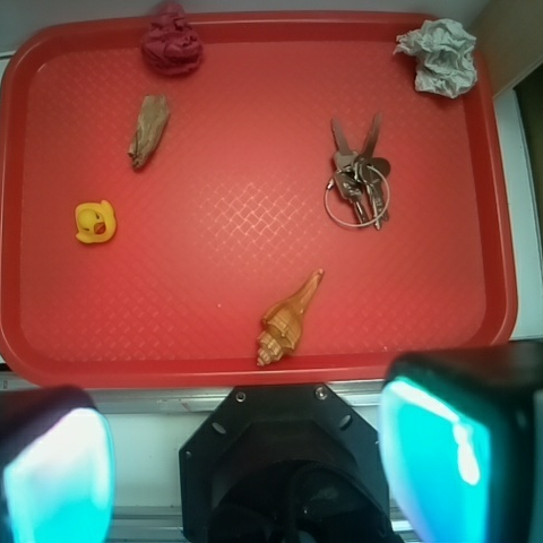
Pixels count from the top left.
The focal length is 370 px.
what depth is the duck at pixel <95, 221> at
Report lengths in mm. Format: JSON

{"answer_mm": 281}

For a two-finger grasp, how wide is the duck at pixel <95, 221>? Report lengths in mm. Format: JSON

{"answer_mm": 30}

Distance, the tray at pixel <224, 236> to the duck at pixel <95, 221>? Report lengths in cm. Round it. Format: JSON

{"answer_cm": 10}

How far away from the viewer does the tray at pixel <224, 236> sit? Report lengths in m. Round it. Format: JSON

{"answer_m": 0.30}

